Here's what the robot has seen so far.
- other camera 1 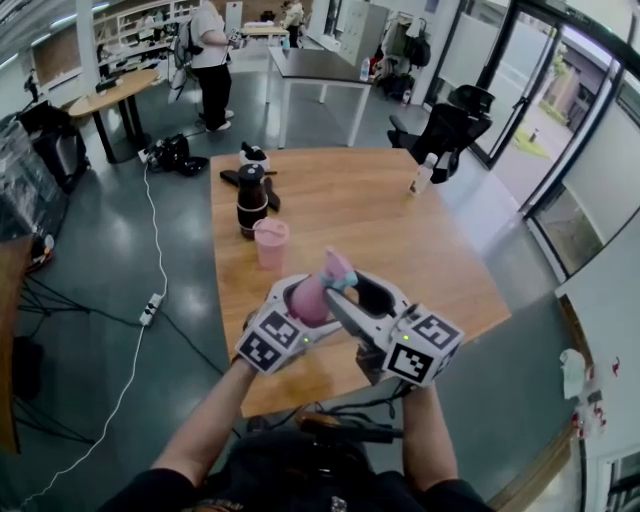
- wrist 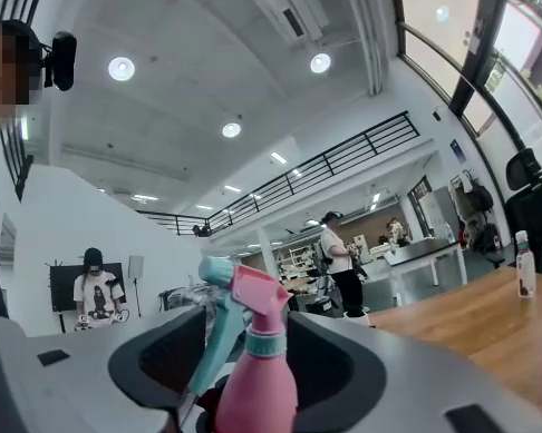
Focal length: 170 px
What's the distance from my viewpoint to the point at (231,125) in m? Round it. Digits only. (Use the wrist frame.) 3.9
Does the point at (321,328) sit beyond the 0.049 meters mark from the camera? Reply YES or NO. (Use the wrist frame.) YES
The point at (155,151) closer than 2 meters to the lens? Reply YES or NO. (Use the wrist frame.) NO
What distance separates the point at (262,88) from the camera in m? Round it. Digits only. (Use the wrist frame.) 3.4
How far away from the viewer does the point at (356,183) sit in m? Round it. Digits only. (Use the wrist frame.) 3.8
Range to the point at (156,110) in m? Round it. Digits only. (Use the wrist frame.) 2.9
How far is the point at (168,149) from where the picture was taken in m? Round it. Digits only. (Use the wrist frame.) 3.9
